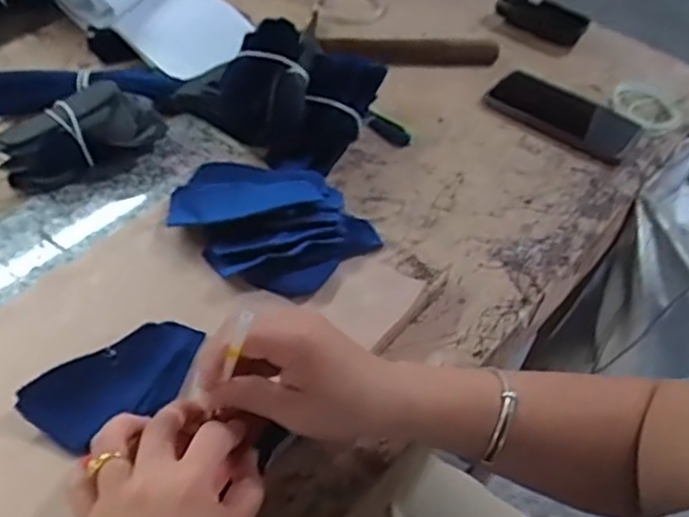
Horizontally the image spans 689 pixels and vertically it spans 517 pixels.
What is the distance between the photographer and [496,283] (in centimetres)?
57.6

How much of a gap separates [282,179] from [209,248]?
83 millimetres

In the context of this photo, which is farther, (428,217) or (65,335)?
(428,217)

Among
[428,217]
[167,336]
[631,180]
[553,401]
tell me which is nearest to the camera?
[553,401]

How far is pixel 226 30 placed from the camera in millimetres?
776

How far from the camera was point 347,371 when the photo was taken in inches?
15.66

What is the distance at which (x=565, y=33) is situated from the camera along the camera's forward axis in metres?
0.941

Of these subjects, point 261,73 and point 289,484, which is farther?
point 261,73

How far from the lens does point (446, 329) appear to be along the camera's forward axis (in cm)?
54.4

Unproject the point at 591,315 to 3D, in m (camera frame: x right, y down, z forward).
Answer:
(0.269, 0.063, 0.762)

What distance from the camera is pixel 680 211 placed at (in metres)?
0.782

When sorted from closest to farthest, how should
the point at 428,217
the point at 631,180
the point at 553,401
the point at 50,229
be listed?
the point at 553,401, the point at 50,229, the point at 428,217, the point at 631,180

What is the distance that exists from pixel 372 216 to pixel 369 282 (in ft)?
0.344

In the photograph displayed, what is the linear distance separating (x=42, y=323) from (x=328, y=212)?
225mm

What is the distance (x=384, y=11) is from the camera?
2.880 ft

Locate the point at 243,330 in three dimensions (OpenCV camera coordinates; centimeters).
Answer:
(-5.6, 4.0, 38.4)

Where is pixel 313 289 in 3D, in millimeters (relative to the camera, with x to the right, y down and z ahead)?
(-23, 23, 525)

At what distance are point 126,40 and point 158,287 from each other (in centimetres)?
34.1

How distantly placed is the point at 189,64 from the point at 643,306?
55.3 cm

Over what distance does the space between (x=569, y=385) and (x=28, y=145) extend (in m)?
0.446

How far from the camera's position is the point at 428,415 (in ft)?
1.363

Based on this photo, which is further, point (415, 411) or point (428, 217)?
point (428, 217)

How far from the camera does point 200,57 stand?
30.32 inches
